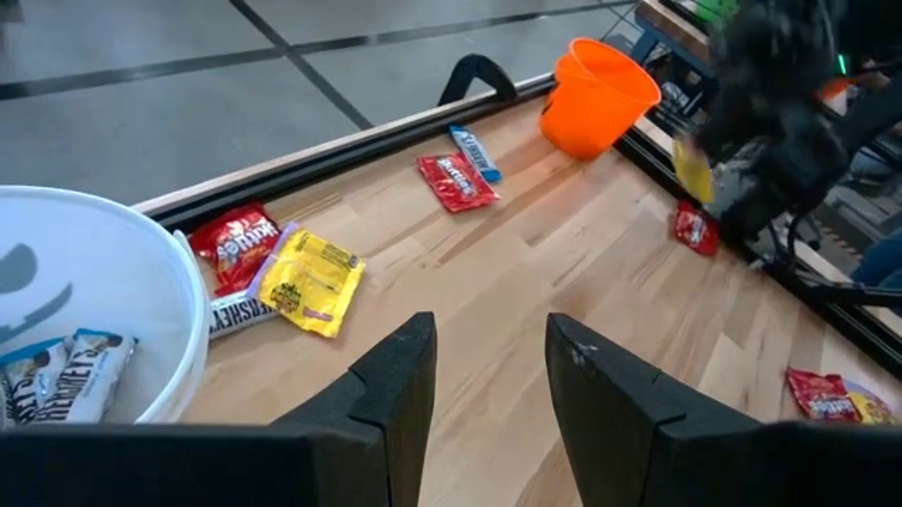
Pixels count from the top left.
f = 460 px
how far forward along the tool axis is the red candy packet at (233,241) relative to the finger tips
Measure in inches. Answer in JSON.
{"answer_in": 9.4}

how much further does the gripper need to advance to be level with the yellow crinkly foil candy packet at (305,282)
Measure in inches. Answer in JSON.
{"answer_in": 9.2}

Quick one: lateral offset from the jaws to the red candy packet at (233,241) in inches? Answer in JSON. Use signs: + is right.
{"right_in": -7.2}

